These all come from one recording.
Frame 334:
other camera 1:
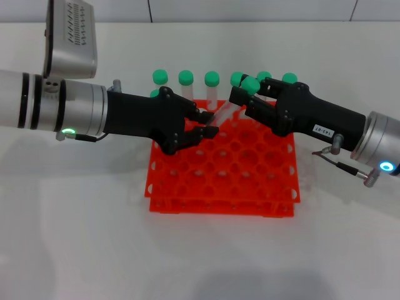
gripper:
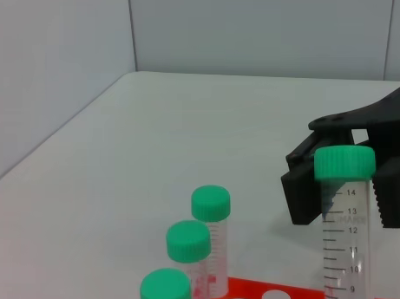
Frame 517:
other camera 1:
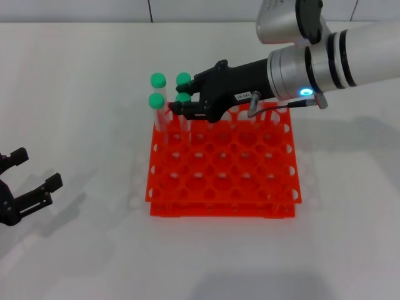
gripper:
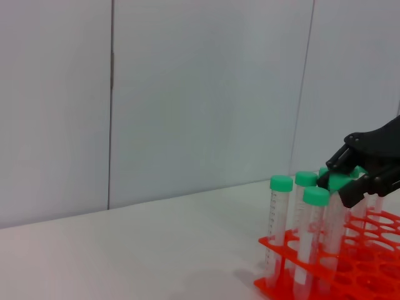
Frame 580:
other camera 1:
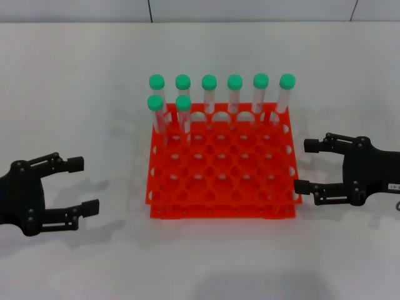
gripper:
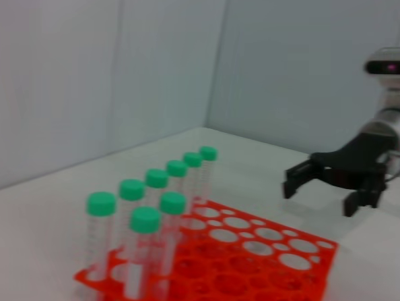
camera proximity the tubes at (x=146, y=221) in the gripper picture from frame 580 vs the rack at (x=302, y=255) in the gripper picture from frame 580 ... the tubes
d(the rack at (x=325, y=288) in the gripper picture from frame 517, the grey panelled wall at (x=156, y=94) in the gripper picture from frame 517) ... 0.340 m
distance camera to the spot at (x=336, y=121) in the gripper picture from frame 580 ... 0.906 m
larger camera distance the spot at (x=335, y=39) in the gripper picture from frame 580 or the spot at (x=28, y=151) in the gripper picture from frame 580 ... the spot at (x=335, y=39) in the gripper picture from frame 580
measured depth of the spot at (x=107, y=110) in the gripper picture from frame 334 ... 0.680 m
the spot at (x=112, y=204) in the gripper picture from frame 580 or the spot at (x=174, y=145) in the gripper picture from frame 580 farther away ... the spot at (x=174, y=145) in the gripper picture from frame 580
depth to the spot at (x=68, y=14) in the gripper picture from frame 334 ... 0.620 m
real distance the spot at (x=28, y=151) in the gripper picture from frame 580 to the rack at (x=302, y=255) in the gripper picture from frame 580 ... 0.385 m
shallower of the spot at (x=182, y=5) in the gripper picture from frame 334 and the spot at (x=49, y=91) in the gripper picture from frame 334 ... the spot at (x=49, y=91) in the gripper picture from frame 334
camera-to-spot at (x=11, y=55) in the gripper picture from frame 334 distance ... 0.526 m
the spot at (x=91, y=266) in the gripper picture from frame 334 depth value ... 0.407 m
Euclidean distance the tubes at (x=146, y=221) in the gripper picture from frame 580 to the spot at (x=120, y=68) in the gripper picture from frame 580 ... 0.452 m
